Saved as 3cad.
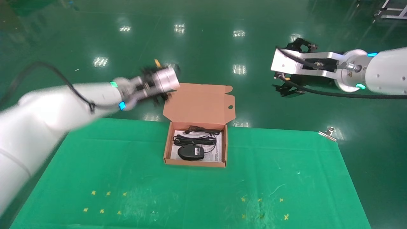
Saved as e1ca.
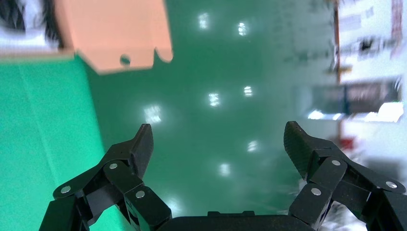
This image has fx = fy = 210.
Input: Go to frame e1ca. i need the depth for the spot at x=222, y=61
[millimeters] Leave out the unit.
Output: 587
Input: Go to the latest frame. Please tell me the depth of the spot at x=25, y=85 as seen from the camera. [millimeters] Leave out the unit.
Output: 356
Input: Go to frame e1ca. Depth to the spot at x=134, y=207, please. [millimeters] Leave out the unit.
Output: 76
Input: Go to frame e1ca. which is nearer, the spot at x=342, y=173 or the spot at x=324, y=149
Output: spot at x=342, y=173
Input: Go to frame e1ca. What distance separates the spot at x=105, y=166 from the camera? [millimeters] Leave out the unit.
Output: 100
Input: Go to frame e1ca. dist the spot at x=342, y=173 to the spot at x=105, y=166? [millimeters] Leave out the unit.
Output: 109
